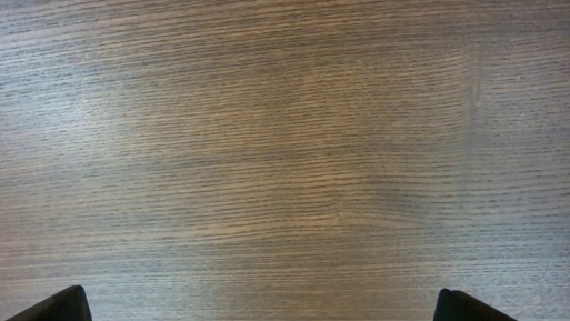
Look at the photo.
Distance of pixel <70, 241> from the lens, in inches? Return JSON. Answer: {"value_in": 9.0}
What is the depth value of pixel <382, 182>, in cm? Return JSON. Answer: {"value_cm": 21.5}
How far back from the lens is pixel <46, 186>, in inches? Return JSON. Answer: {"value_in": 8.7}
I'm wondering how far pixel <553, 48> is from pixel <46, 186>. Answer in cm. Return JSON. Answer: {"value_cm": 30.2}
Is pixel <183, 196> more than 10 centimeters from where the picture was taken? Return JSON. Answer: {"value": true}
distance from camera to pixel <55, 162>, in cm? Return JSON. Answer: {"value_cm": 21.6}
